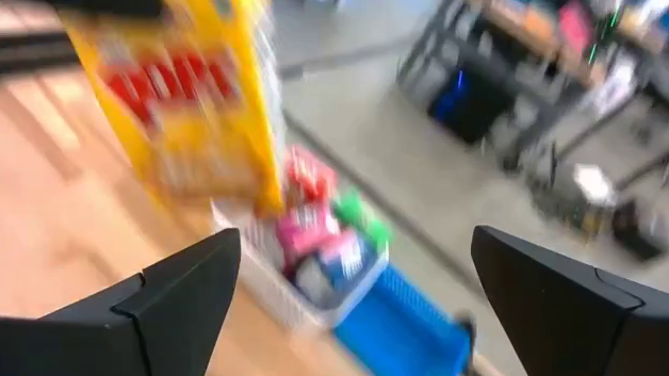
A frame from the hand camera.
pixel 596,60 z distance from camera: 235 cm
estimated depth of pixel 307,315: 35 cm
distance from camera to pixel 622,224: 259 cm
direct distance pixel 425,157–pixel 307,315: 215 cm
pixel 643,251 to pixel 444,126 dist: 171 cm
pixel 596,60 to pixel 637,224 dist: 123 cm
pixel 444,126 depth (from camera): 269 cm
